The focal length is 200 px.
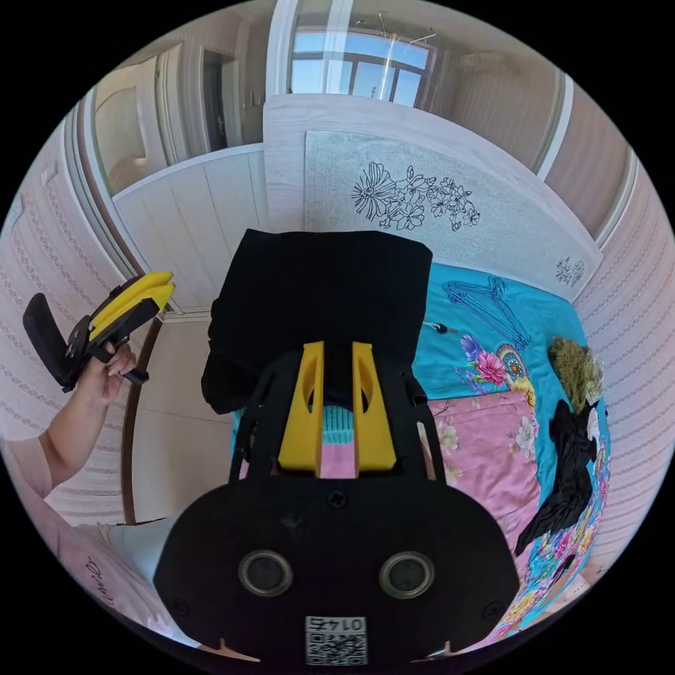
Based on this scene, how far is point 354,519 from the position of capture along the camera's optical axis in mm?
39

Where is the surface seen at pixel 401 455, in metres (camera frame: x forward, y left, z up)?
(0.060, -0.022, -0.039)

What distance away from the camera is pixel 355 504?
0.042 m

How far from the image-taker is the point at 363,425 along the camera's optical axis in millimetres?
72

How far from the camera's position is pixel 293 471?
58mm

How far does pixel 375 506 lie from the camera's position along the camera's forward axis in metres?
0.042

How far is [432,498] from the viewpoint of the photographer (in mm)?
41

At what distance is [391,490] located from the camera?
0.045 metres

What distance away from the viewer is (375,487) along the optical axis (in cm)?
4.6

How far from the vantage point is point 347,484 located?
0.048 m

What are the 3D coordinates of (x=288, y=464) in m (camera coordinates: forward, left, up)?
(0.059, 0.017, -0.041)
